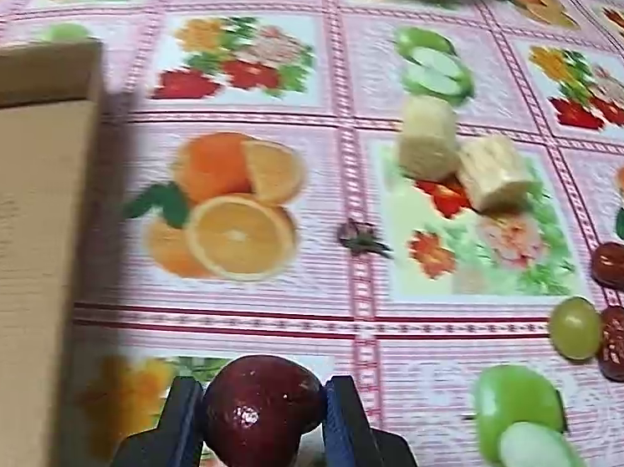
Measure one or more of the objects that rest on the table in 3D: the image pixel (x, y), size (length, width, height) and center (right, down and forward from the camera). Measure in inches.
1. green grape: [575, 325]; [0.8, 0.8, 0.7]; [4.2, 1.5, 7.5] in
2. banana piece: [494, 175]; [1.4, 0.9, 1.1]; [3.5, -1.1, 9.2] in

